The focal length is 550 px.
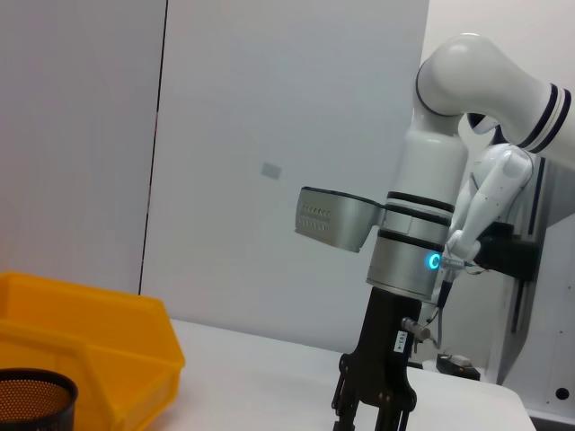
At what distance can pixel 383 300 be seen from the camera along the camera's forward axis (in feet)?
1.61

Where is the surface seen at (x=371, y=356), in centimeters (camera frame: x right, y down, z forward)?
(8.0, 12.4, 49.1)

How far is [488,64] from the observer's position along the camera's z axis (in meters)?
0.46

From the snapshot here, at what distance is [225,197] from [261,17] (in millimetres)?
285

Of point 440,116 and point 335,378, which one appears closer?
point 440,116

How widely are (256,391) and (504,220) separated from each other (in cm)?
161.3

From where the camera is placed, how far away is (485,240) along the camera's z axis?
6.342 ft

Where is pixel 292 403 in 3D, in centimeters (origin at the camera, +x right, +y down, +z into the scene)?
(1.3, 21.7, 64.4)

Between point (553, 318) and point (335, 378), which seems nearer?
point (335, 378)

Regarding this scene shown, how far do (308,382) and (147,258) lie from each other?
1.176ft

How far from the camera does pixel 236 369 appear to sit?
72.7 centimetres

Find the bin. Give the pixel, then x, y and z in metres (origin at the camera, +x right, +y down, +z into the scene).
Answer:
[89,355], at (-0.154, 0.110, 0.442)

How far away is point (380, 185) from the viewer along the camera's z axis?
32.79 inches

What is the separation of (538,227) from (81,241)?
1737mm

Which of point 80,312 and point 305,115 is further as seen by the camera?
point 305,115

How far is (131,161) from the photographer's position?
839mm

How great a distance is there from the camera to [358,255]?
0.85 meters

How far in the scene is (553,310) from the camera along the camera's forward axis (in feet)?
6.48
